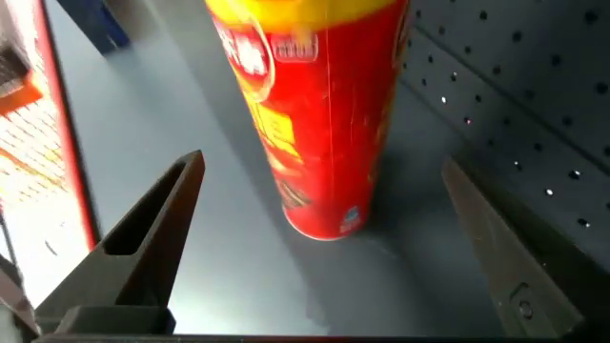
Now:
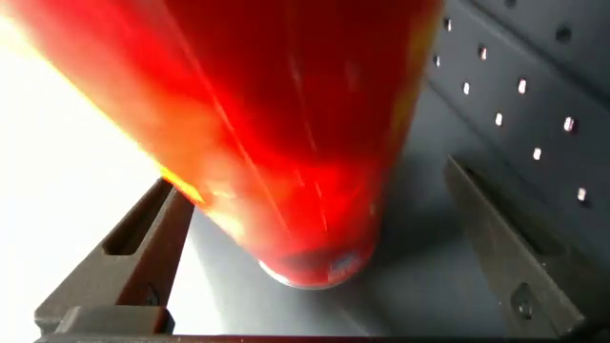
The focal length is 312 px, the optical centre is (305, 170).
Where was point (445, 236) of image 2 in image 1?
[437, 198]
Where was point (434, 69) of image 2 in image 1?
[422, 88]
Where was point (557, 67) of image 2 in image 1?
[496, 89]
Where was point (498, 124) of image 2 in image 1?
[468, 123]
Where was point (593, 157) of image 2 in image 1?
[521, 141]
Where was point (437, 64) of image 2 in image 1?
[425, 85]
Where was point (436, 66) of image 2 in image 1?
[424, 86]
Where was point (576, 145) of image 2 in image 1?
[511, 134]
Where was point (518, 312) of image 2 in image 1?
on the gripper
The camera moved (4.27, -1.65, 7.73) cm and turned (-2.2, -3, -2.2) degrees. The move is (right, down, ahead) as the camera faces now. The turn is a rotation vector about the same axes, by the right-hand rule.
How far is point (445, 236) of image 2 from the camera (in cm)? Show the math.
Match in image 1: (437, 198)
Lens distortion: small
Without the rotation = (437, 198) rotated by (2.2, 3, 2.2) degrees = (455, 192)
Parallax in y = 192 - 236 = -44 px
Pixels from centre = 192 - 170 = 22 px
Depth = (focal length * move down - pixels from centre * move ahead) / parallax = (312 * (-1.65) - 22 * 7.73) / (-44) = (-514.8 - 170.06) / (-44) = -684.86 / (-44) = 15.6 cm
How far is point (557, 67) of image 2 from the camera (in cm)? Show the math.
Match in image 1: (496, 89)
Lens distortion: small
Without the rotation = (496, 89) rotated by (2.2, 3, 2.2) degrees = (525, 81)
Parallax in x = 525 - 557 = -32 px
Pixels from centre = 525 - 305 = 220 px
Depth = (focal length * move right - pixels from centre * move ahead) / parallax = (312 * 4.27 - 220 * 7.73) / (-32) = (1332.24 - 1700.6) / (-32) = -368.36 / (-32) = 11.5 cm
